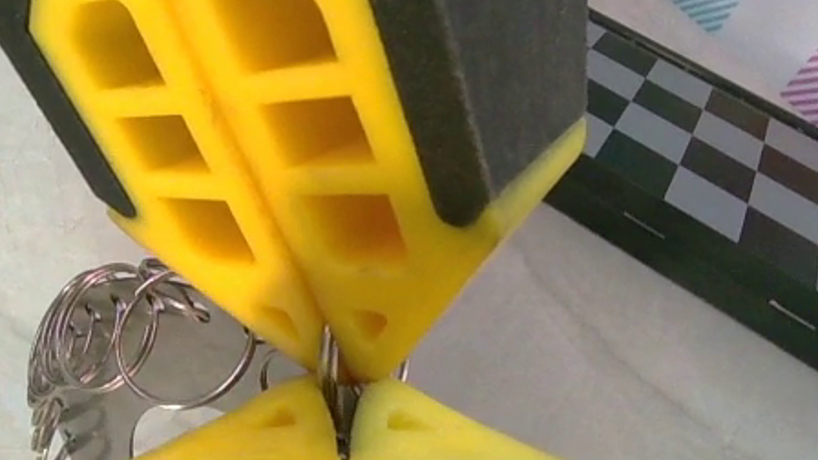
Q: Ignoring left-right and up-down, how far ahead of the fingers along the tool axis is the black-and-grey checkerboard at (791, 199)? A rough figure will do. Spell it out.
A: twenty-eight centimetres
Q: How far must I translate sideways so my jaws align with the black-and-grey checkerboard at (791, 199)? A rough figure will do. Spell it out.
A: right by twenty-five centimetres
